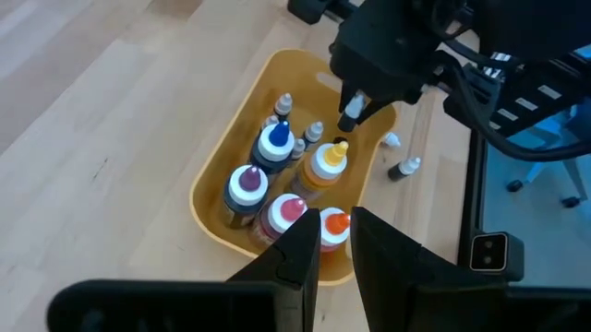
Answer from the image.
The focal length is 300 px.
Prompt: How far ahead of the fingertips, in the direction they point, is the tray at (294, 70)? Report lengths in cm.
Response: 23.7 cm

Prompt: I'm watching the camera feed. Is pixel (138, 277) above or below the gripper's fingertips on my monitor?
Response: Below

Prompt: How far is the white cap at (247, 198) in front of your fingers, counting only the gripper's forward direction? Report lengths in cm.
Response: 9.5 cm

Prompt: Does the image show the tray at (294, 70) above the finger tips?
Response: Yes

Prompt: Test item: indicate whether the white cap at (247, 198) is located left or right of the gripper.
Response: Left

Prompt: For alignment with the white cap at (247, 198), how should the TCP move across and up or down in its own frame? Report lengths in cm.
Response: Left 4.7 cm and down 3.6 cm

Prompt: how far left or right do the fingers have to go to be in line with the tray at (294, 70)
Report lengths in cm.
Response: Left 1.5 cm

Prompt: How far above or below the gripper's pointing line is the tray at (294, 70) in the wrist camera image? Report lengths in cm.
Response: Up 4.6 cm

